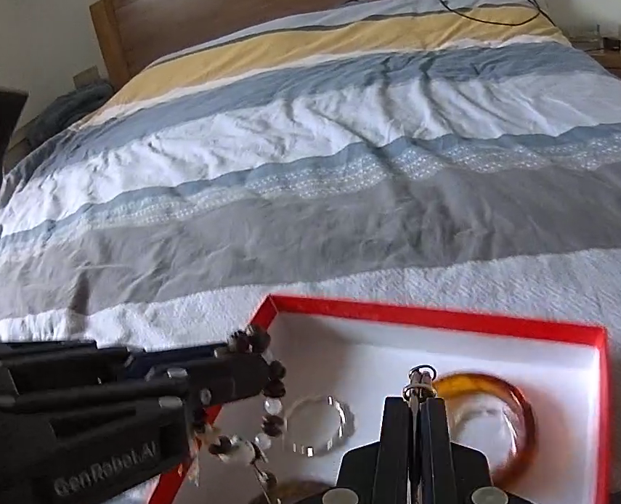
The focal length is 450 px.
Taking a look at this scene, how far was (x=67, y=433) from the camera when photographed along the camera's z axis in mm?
90

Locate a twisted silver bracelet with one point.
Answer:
(316,424)

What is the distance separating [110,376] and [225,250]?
263 millimetres

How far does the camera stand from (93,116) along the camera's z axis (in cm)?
143.5

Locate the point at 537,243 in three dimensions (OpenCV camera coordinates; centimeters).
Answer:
(16.6, -0.8, 30.2)

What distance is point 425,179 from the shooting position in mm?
431

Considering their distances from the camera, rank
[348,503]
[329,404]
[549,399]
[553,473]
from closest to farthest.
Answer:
[348,503]
[553,473]
[549,399]
[329,404]

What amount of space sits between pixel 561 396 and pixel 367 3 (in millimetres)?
1439

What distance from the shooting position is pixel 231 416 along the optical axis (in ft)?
0.766

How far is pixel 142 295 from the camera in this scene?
1.330 feet

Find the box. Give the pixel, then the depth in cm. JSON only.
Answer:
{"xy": [440, 320], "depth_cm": 23.8}

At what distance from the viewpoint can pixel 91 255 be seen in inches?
20.01

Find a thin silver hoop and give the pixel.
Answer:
[418, 377]

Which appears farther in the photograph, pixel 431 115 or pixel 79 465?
pixel 431 115

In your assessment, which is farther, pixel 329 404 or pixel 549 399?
pixel 329 404

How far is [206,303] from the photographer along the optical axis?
362 mm

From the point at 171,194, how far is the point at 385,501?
0.567 m

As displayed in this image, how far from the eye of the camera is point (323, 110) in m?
0.736

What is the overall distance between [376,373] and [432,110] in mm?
469

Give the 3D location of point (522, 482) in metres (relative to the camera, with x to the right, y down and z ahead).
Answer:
(0.097, 0.110, 0.176)
